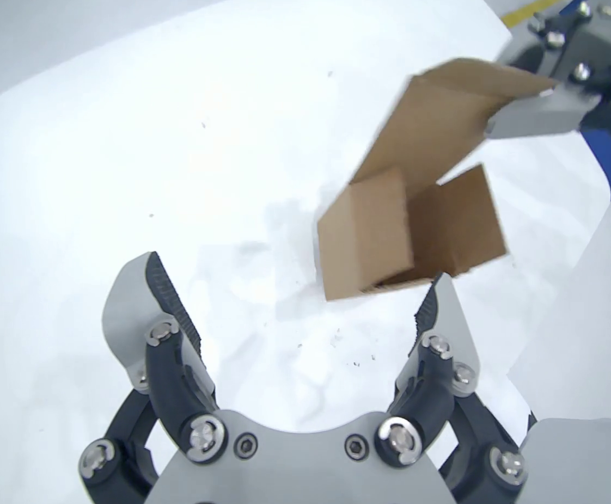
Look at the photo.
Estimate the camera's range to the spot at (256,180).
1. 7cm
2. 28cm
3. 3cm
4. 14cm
2

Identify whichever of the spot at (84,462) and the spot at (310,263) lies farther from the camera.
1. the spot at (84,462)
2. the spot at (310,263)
2

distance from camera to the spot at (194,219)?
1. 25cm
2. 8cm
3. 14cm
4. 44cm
1

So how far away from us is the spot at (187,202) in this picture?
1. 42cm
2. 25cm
2

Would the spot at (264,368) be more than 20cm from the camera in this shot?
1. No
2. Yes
2

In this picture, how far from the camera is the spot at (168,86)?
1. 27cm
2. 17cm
1

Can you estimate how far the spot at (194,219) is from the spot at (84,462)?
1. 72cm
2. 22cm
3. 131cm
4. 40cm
2

